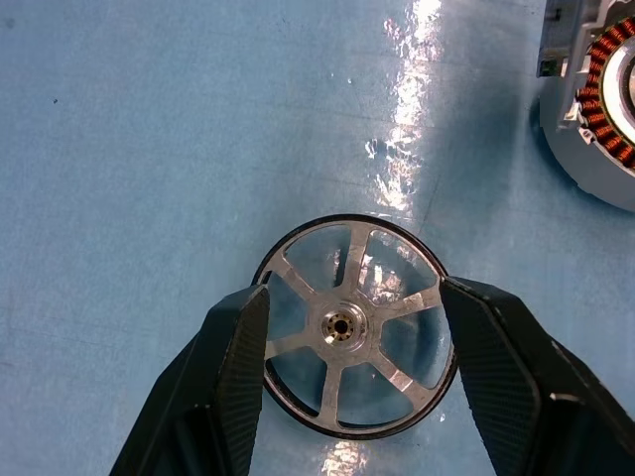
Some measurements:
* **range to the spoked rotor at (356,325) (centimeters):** 14.3
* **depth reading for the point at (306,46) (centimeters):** 19.8
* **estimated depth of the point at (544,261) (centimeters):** 17.4
